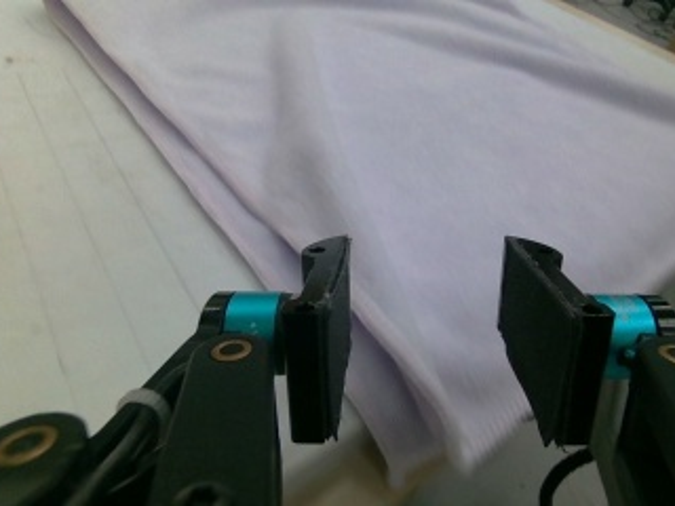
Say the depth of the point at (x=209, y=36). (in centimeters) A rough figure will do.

31 cm

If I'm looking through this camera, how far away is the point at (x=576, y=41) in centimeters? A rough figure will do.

39 cm

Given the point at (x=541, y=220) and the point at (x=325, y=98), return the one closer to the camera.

The point at (x=541, y=220)

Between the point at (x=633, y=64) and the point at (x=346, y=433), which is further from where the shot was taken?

The point at (x=633, y=64)

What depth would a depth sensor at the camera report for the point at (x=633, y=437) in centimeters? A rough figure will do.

6 cm

